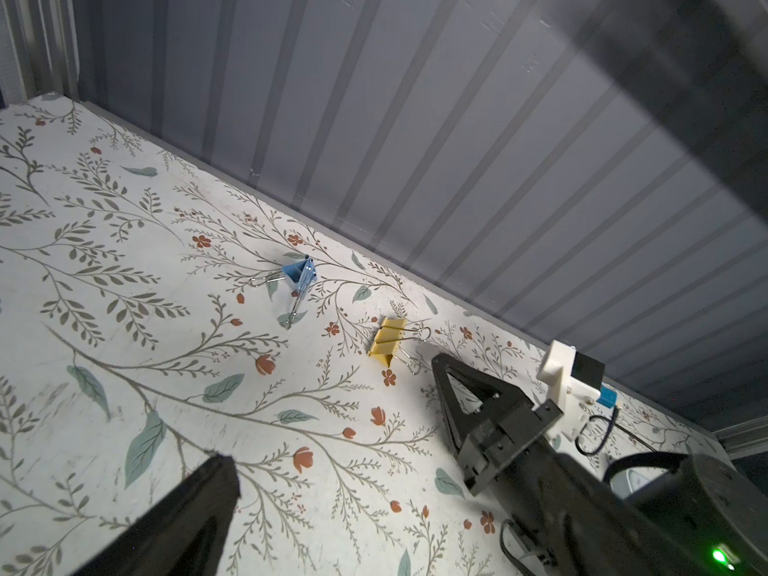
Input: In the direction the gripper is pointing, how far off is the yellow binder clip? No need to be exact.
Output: Roughly 0.19 m
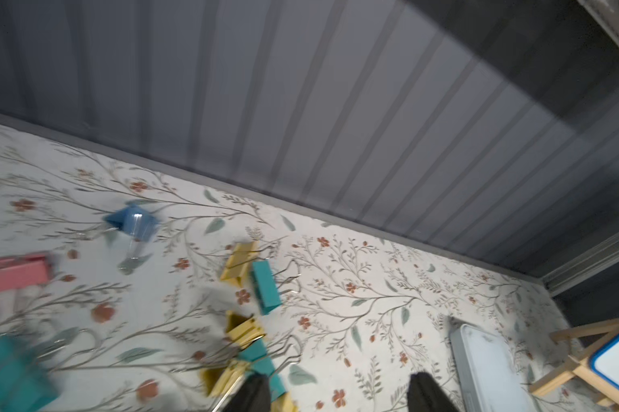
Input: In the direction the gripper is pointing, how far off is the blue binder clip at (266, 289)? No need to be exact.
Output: Roughly 0.17 m
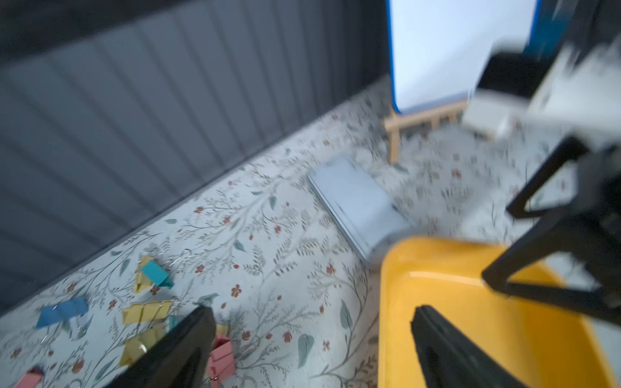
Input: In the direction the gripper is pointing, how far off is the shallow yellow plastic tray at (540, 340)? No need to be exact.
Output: Roughly 0.07 m
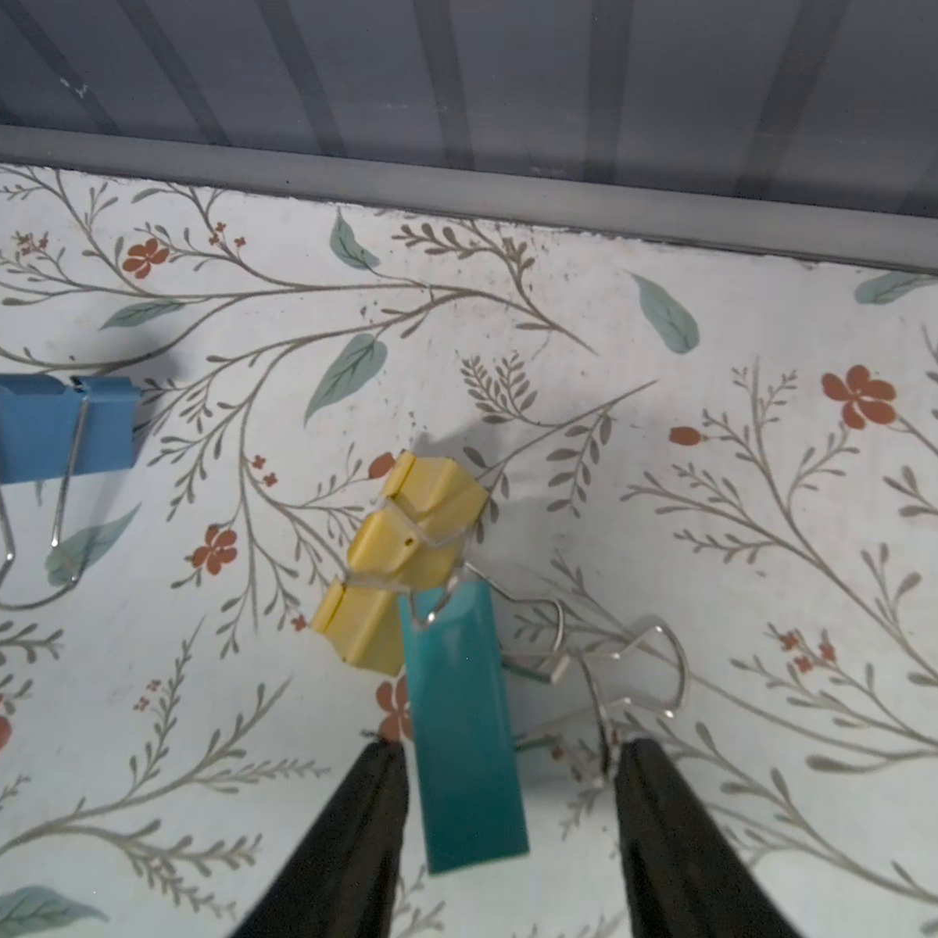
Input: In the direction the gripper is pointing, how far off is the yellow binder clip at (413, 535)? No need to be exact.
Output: Roughly 0.04 m
